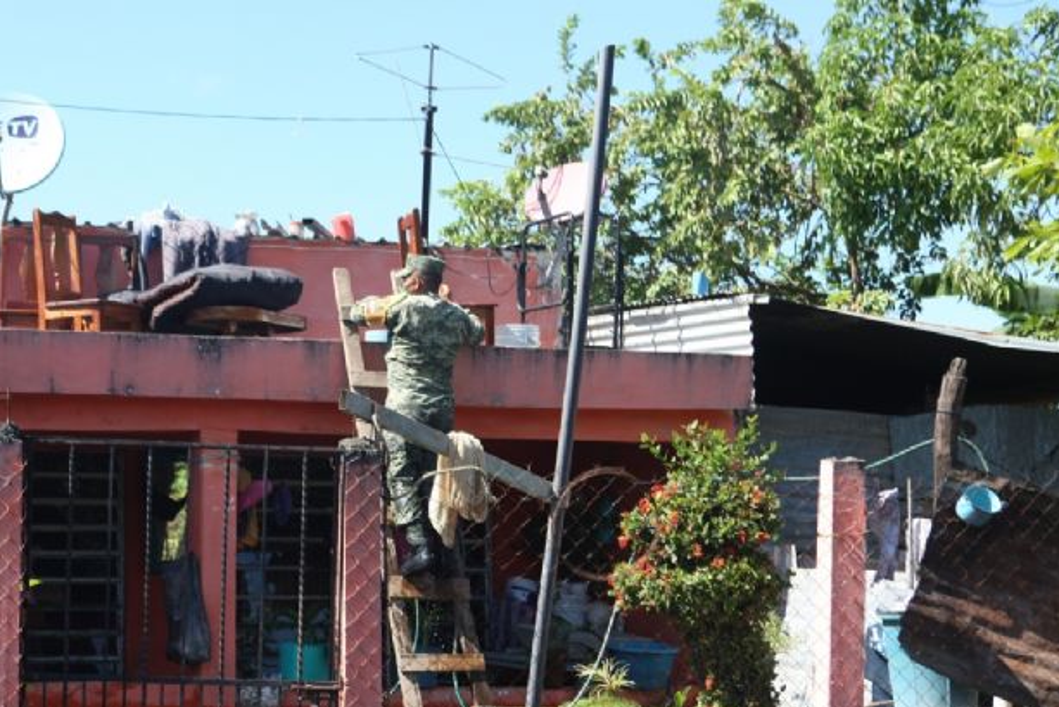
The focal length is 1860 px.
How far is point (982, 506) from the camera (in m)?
10.133
